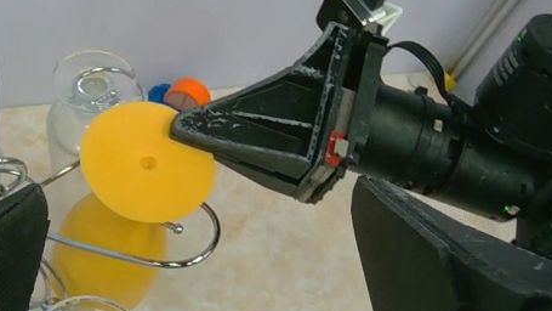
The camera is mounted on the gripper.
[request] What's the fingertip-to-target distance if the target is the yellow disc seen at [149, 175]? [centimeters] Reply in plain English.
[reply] Looks like 13.7 cm.
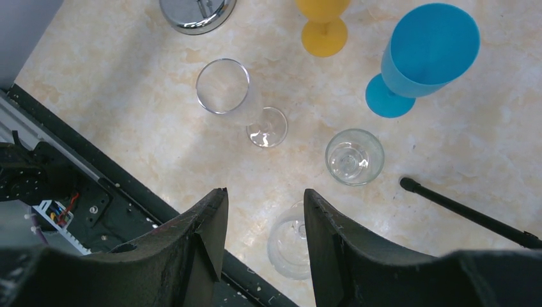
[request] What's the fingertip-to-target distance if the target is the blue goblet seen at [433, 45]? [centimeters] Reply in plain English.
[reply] Looks like 28.8 cm.
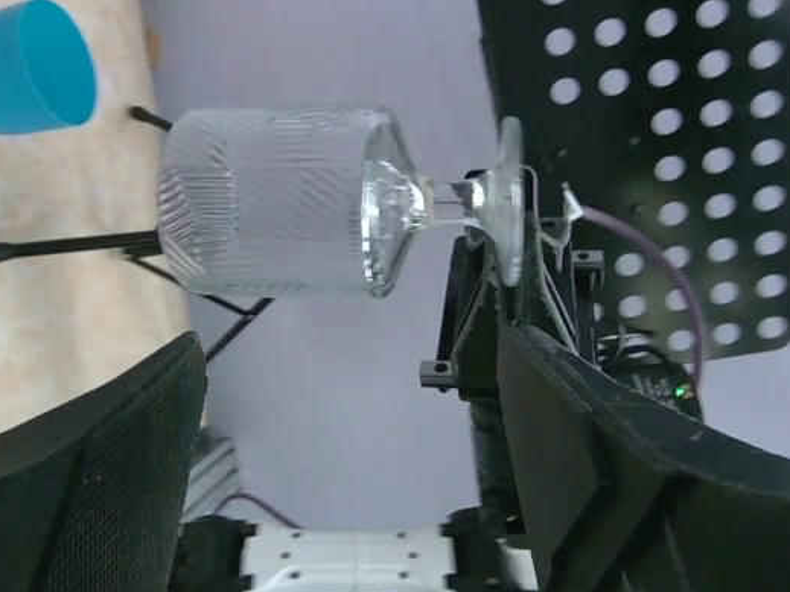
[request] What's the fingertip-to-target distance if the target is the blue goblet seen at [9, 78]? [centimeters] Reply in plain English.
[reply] Looks like 35.4 cm.
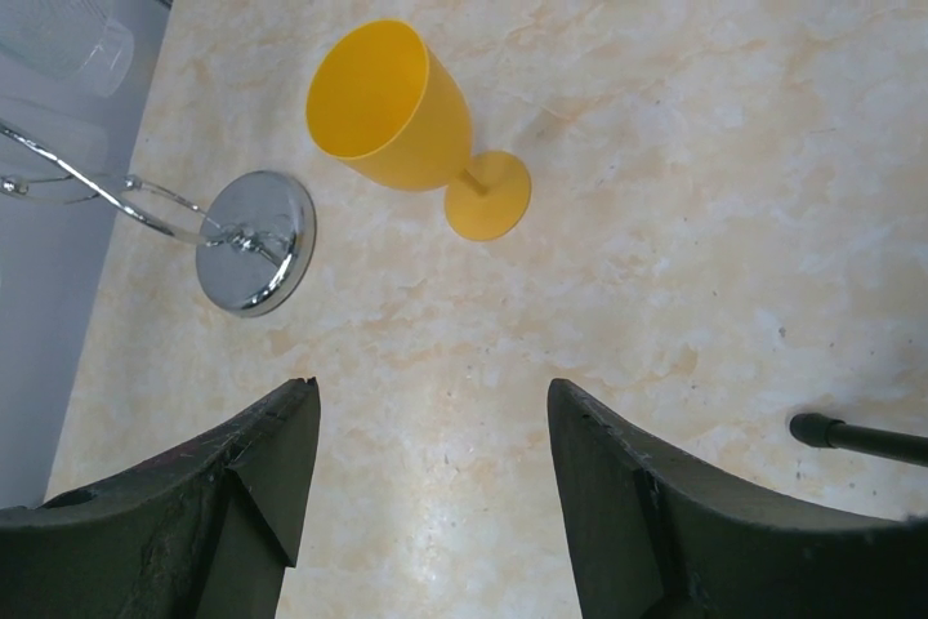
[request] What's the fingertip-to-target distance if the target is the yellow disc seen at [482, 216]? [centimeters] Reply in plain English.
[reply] Looks like 31.1 cm.
